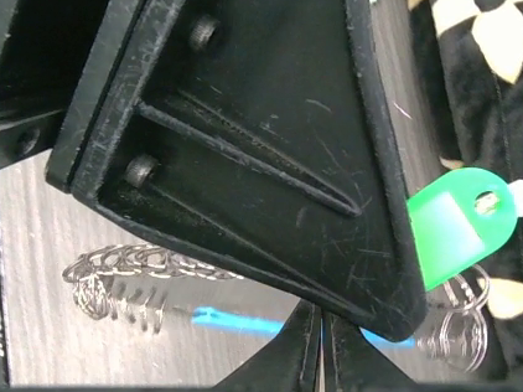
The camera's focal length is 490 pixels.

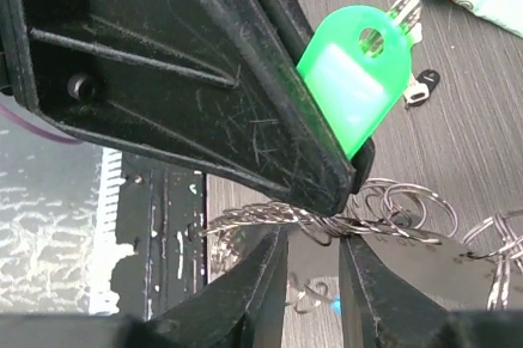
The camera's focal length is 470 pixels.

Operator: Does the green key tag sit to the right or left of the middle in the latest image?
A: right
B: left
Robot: A
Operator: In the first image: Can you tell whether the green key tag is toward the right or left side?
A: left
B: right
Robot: B
